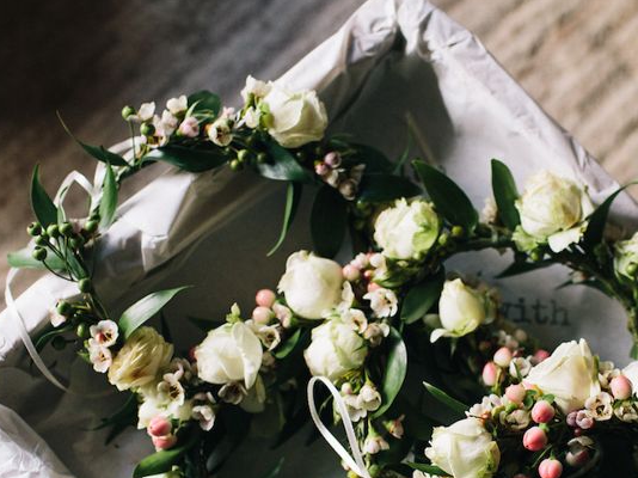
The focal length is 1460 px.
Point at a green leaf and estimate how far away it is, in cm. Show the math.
Position in the image: (393, 371)
Edge pixels: (382, 415), (399, 332)
Apparent span = √((399 - 382)² + (415 - 332)²) = 85 px
Physical span ≈ 4.0 cm
Depth = focal length × physical span / apparent span = 1460 × 4.0 / 85 = 68.7 cm
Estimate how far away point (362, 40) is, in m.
0.737
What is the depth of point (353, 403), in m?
0.686
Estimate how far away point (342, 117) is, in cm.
76.5
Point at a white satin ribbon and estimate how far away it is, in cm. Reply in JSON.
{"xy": [353, 443], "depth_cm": 67.4}
